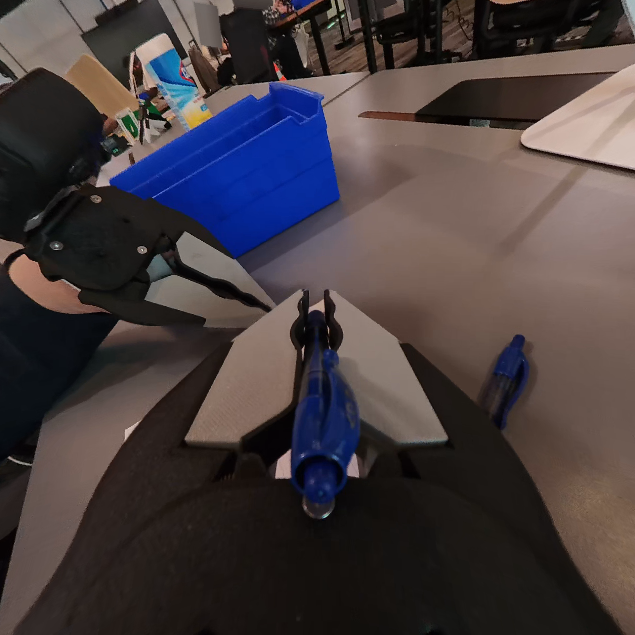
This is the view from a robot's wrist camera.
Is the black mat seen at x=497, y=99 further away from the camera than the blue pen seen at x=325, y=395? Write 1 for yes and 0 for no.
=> 1
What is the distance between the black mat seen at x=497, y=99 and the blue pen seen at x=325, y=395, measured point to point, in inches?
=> 18.0 inches
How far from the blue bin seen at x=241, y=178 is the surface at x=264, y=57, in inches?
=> 85.1 inches
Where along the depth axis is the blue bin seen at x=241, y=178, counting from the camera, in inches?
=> 10.3 inches
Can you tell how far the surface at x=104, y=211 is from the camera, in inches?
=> 6.9 inches
